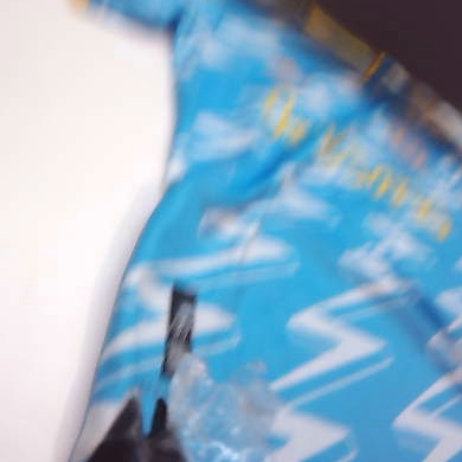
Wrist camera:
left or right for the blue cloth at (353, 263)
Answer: right
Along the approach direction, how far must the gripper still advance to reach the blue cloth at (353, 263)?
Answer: 27.7 cm
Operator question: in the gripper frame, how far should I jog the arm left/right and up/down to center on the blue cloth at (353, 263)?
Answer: 12.5 cm to the right and 16.3 cm down
